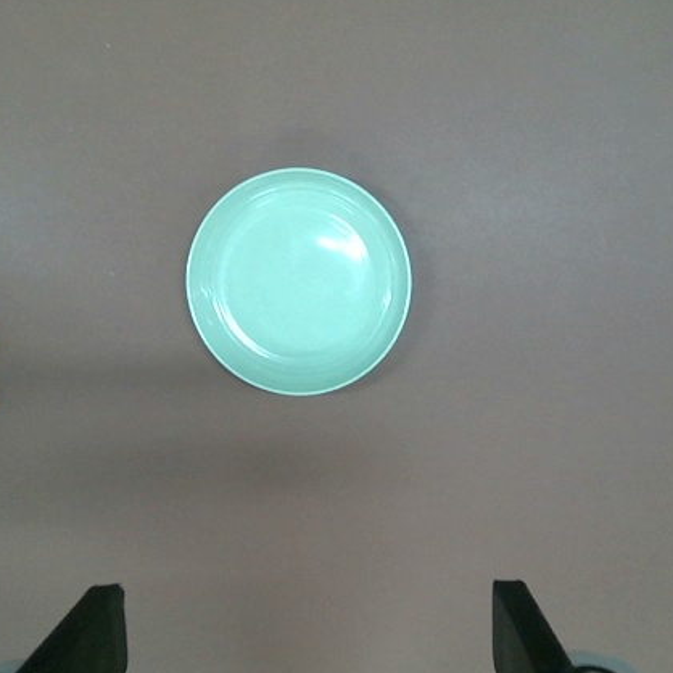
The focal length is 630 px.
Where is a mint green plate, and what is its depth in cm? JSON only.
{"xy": [298, 276], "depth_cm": 56.6}
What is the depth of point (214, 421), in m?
0.592
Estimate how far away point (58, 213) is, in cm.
56.9
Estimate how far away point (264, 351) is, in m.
0.575
